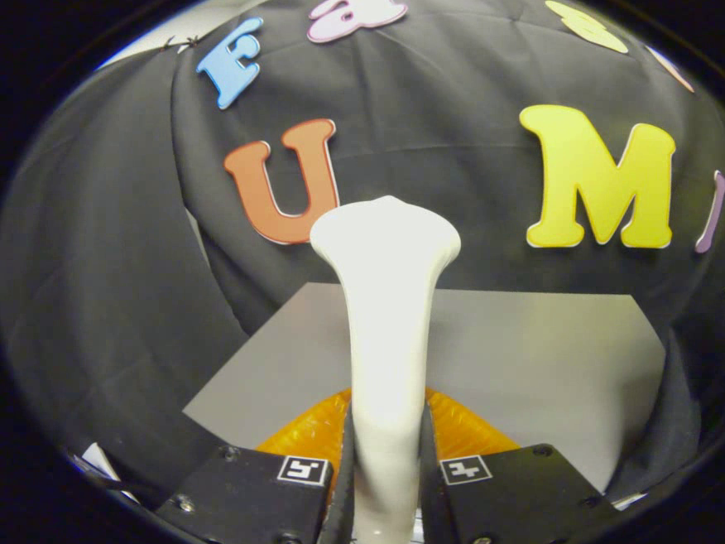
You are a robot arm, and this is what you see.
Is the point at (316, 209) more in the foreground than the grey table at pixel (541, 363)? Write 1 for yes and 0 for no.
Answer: 0
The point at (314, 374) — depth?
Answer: 226 mm.
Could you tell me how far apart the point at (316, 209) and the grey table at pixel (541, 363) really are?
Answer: 440 mm.
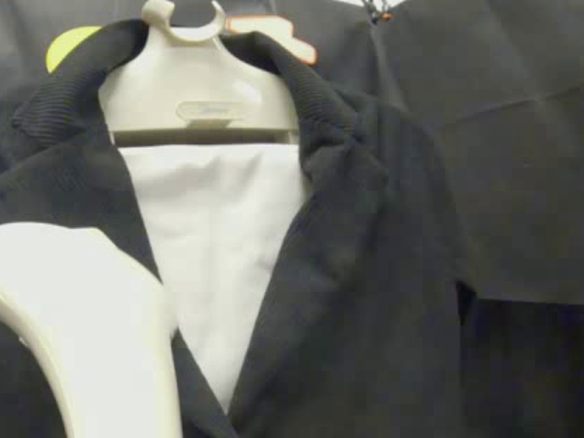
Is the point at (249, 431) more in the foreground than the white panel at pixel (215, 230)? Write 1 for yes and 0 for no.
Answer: 1
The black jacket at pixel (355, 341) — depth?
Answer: 261 mm.
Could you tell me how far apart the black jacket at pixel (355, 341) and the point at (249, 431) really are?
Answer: 88 mm.
